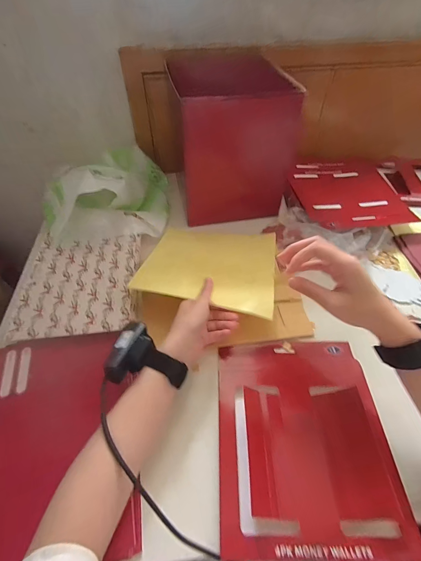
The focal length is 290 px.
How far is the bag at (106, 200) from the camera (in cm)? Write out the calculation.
Opposite edges: (44, 197), (167, 197)
True span ~ 24.8 cm
Span in the image = 167 - 44 = 123 px
Distance from the camera = focal length * true span / span in the image = 290 * 24.8 / 123 = 58.5 cm
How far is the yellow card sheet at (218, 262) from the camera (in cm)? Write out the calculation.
Opposite edges: (131, 280), (274, 312)
True span ~ 25.7 cm
Span in the image = sqrt((274 - 131)**2 + (312 - 280)**2) = 147 px
Distance from the camera = focal length * true span / span in the image = 290 * 25.7 / 147 = 50.7 cm
